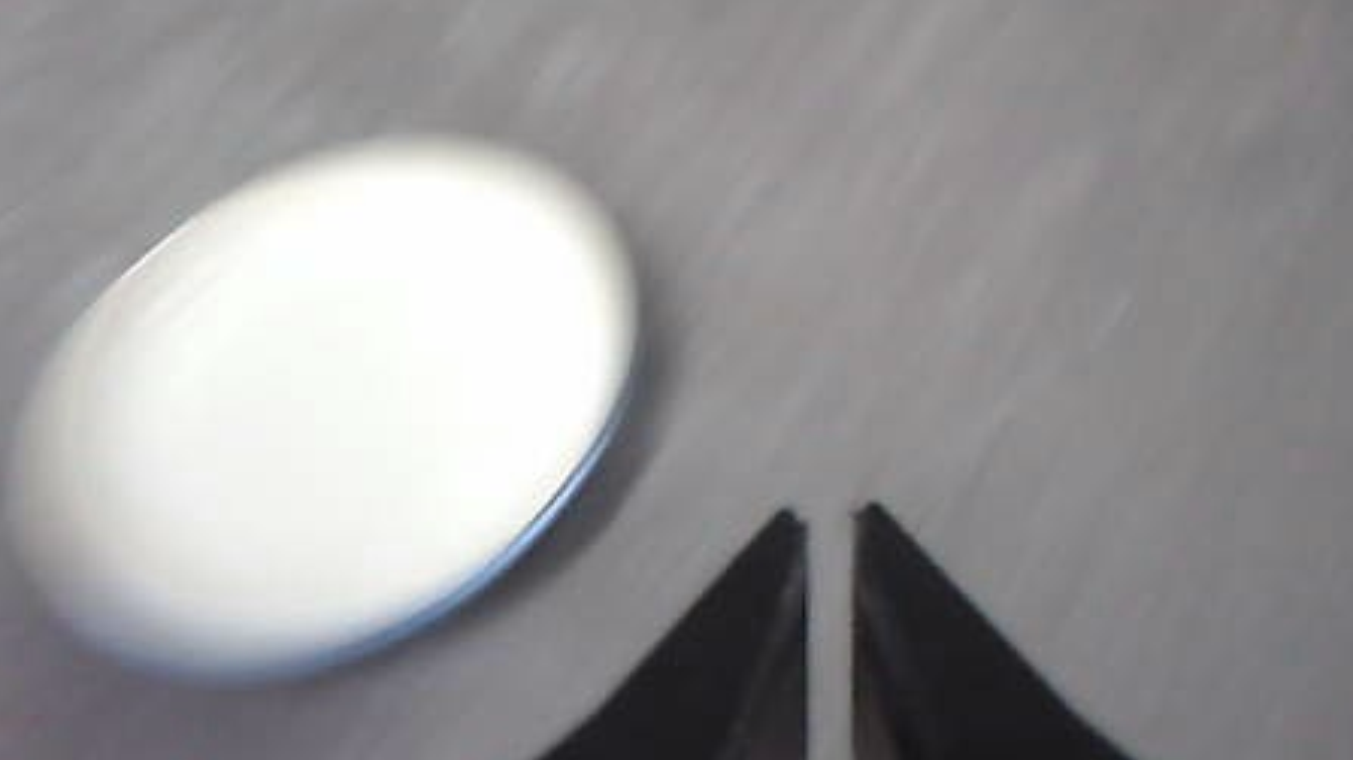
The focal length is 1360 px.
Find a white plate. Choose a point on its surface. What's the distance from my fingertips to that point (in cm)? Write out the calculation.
Where the fingertips would meet: pixel (834, 553), depth ≈ 12.3 cm
White plate: pixel (331, 401), depth ≈ 51.3 cm
Ahead = object depth - fingertip depth = 51.3 - 12.3 = 39.0 cm
Right of the fingertips ≈ -18.5 cm
Down from the fingertips ≈ 3.6 cm
Straight-line distance = √(ahead² + right² + down²) = √(39.0² + (-18.5)² + 3.6²) = 43.3 cm
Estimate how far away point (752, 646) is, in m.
0.094
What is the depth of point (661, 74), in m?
0.653
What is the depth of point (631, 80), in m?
0.652
